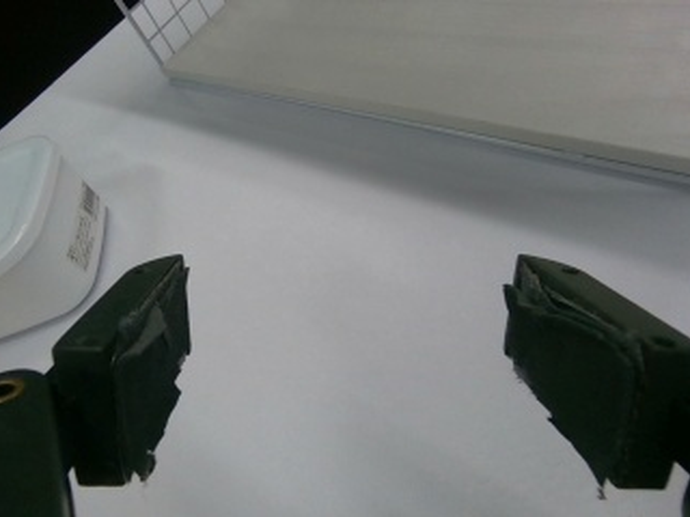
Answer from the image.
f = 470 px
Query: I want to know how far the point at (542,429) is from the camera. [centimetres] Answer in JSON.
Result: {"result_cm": 17.9}
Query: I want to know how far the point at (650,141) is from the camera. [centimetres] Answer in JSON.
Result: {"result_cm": 21.5}
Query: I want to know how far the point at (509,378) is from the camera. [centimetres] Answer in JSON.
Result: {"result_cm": 19.2}
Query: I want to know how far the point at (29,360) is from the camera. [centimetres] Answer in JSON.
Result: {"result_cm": 26.8}
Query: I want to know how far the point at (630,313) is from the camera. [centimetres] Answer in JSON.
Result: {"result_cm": 7.6}
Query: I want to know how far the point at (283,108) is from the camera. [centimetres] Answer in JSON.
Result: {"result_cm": 33.0}
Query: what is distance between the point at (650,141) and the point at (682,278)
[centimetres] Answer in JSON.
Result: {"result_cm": 6.3}
